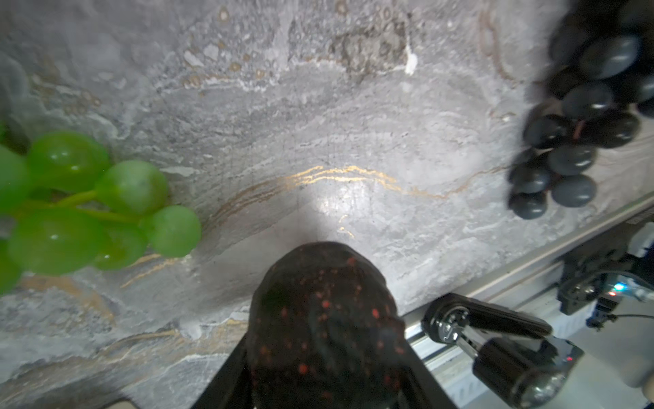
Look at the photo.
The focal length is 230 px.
For pixel x=577, y=263 and pixel x=410, y=302, which is farther from the camera?
Answer:
pixel x=577, y=263
Along the viewing direction, how far away is pixel x=356, y=75?
Answer:
0.101 m
Estimate how far from the lens pixel x=73, y=276 is.
Answer:
0.091 m
When you look at this picture and think about how far things are from the camera, which would you say is nearer, pixel x=80, y=139 or pixel x=160, y=277?
Answer:
pixel x=80, y=139
How far apart are pixel x=80, y=139 and pixel x=577, y=263 in real space, point to point?
Answer:
0.340 m
Tell me how far it is between pixel x=410, y=302 and pixel x=160, y=277.
Answer:
0.148 m
Estimate depth: pixel x=337, y=164.
Answer:
0.111 m
